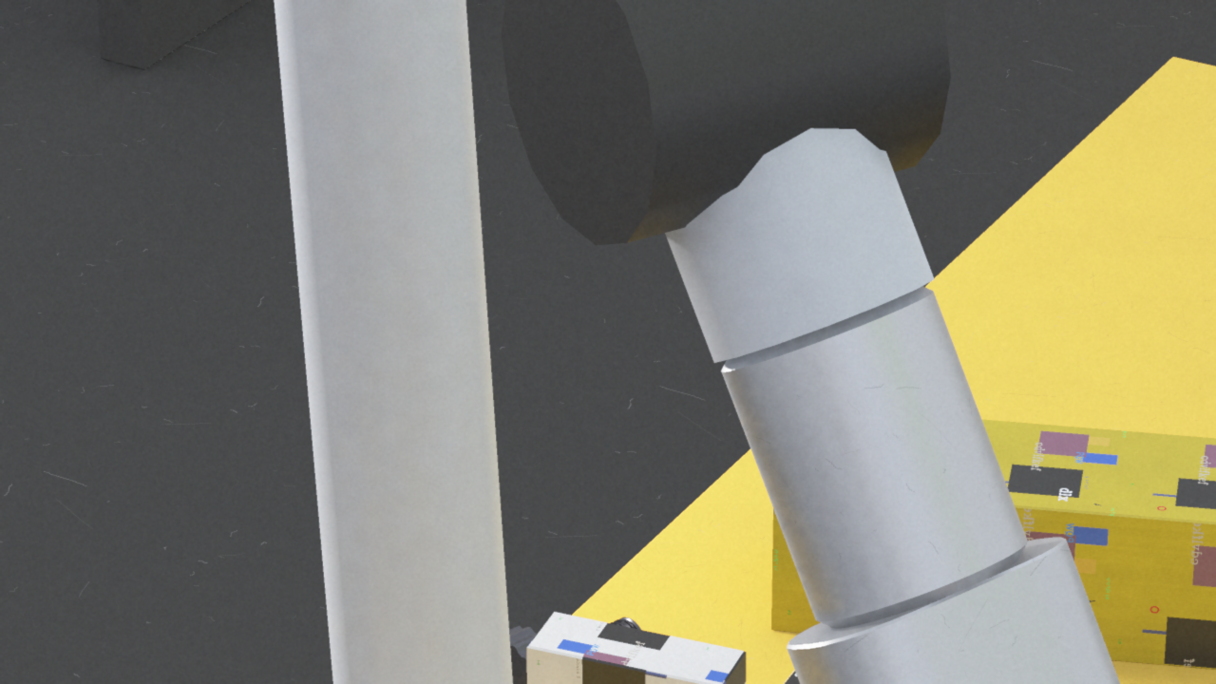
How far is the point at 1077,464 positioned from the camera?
193.2 centimetres

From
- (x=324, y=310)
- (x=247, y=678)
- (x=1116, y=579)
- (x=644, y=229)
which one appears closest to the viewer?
(x=644, y=229)

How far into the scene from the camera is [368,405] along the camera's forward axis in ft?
4.652

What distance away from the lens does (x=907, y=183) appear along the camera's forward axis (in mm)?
4037

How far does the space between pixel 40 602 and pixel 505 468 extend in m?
0.400

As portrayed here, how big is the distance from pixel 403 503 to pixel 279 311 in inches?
94.95

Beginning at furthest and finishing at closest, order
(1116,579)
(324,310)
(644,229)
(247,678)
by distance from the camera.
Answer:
(247,678) > (1116,579) > (324,310) > (644,229)

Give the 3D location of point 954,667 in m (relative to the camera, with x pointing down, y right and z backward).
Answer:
(0.079, 0.085, -1.109)

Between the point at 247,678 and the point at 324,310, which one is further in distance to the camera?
the point at 247,678

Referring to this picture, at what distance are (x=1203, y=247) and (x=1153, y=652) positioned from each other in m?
0.390

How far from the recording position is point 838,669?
111.2cm

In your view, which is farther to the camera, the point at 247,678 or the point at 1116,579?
the point at 247,678

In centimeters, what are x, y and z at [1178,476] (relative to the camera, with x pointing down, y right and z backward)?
(5.7, 24.2, -192.2)

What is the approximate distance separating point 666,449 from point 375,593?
218.2cm

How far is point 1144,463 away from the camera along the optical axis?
1.932 metres

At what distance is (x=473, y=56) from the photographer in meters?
4.274

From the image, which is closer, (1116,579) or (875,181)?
(875,181)

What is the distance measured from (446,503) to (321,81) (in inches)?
5.75

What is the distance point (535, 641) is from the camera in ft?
5.900

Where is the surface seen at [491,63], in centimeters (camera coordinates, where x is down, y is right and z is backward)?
(-26.2, -10.9, -426.1)

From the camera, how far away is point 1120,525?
189.7 cm

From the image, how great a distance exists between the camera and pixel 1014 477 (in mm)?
1922

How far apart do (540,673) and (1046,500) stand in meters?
0.245
